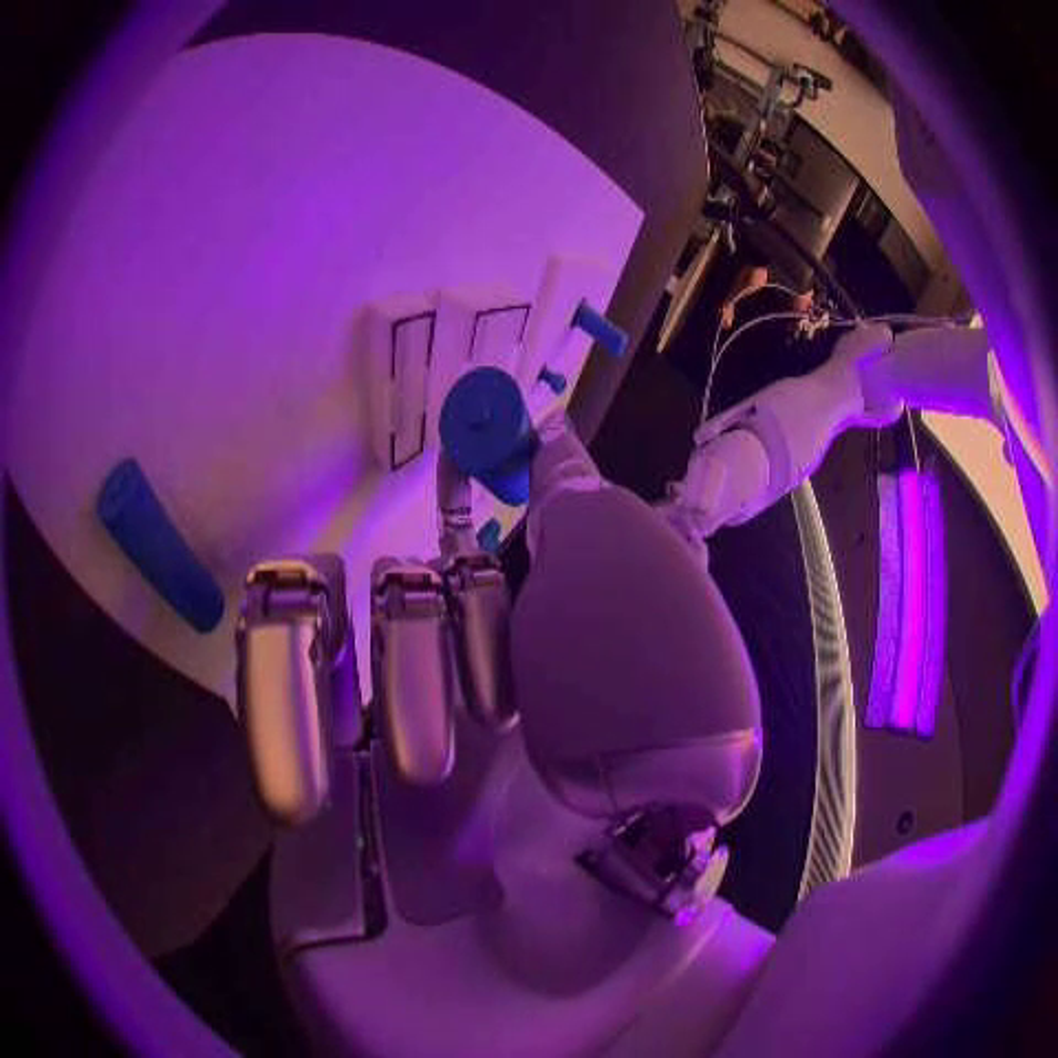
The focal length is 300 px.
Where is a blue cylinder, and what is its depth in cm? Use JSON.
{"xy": [585, 318], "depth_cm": 20.0}
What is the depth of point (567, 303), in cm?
18.9
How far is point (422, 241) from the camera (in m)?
0.082
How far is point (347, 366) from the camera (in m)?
0.087
